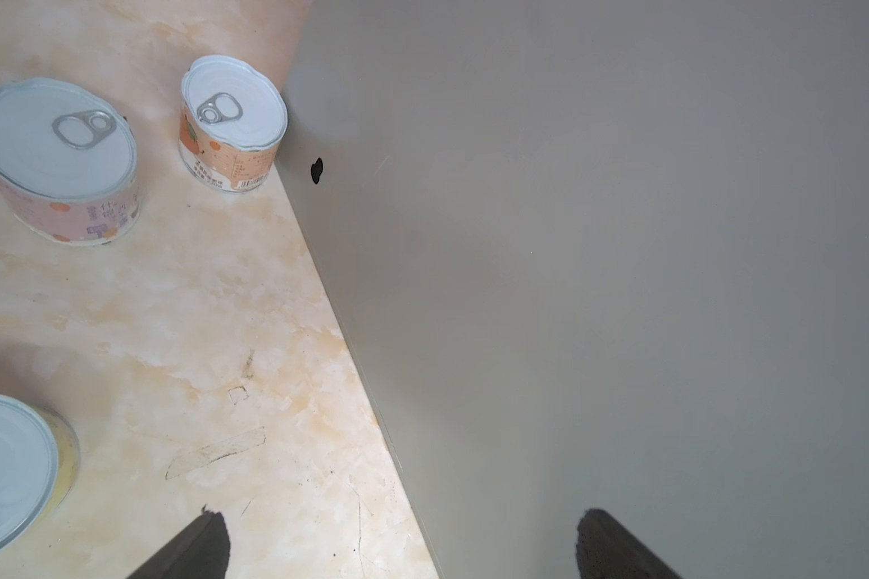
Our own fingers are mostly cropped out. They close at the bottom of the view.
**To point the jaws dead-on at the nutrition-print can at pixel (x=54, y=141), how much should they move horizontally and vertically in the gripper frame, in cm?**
left: 20; up: 8

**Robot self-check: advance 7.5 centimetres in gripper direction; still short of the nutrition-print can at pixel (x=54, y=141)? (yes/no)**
Yes

